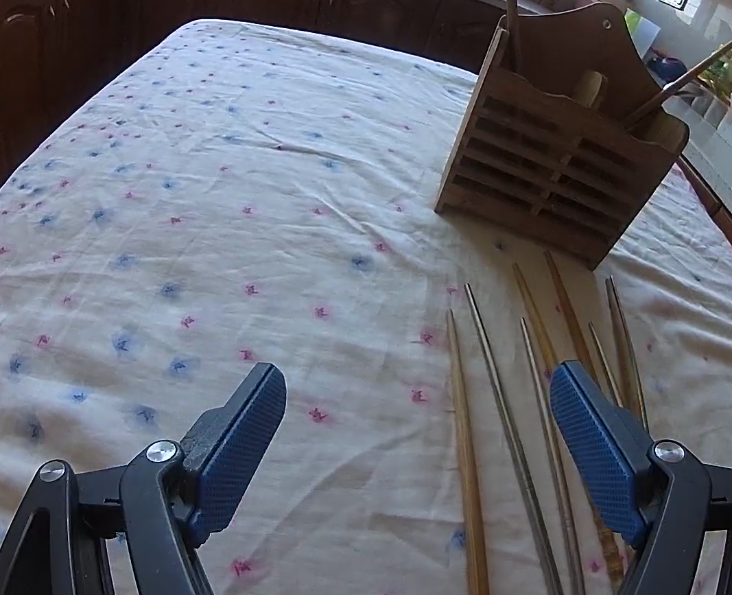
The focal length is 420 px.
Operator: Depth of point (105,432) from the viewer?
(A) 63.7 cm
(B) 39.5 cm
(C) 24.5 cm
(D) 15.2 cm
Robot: (D) 15.2 cm
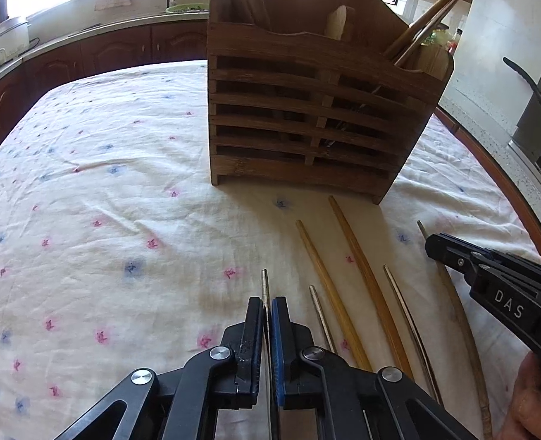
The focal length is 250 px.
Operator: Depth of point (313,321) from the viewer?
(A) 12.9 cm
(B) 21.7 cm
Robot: (A) 12.9 cm
